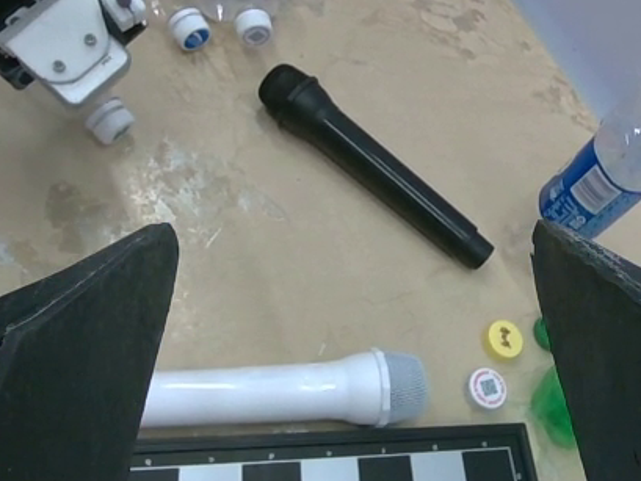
### For the black microphone and the chessboard @ (x=406, y=478), which is closer to the gripper's fingertips?
Options: the chessboard | the black microphone
the chessboard

### Is the white cap @ (x=254, y=27) situated to the left of the gripper?
Options: No | Yes
Yes

### Which direction in the image, down or up, should the chessboard @ (x=406, y=478) be moved toward the white cap @ (x=254, y=27)?
Options: up | down
up

### Would a 7 inches advance along the gripper axis move the fingertips beyond the level of the white cap @ (x=254, y=27)?
Options: No | Yes
No

